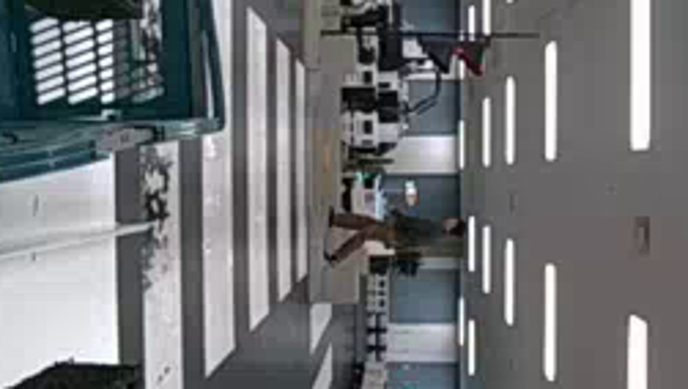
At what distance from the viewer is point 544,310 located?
6.68 metres

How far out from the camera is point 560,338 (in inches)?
236.27

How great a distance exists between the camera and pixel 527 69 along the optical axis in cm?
741.5

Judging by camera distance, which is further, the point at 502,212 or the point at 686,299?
the point at 502,212

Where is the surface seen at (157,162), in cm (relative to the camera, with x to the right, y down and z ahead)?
(-79.9, -13.6, 258.3)

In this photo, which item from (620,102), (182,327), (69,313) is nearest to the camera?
(69,313)

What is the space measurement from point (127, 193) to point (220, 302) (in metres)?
1.31

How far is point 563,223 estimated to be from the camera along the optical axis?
587.8 cm

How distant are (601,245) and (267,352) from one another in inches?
111.45

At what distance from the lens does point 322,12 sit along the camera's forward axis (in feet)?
21.94

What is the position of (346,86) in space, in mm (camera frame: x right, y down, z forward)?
(49, -1675, 9194)

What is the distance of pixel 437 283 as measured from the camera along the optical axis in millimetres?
13169

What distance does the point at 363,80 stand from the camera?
9.29 metres

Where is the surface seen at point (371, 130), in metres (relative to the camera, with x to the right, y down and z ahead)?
(0.439, -1.018, 9.385)

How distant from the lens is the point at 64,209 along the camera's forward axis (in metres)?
0.55

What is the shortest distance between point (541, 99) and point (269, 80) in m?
3.55

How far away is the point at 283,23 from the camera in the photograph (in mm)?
5337

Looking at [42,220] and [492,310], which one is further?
[492,310]

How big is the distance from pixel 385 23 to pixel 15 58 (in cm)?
879.6

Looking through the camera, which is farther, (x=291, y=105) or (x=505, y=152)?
(x=505, y=152)

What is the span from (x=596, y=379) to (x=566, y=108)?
2.58m

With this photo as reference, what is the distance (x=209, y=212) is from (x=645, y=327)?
2930 millimetres

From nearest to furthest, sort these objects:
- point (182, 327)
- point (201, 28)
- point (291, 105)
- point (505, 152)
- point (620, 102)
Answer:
1. point (201, 28)
2. point (182, 327)
3. point (620, 102)
4. point (291, 105)
5. point (505, 152)
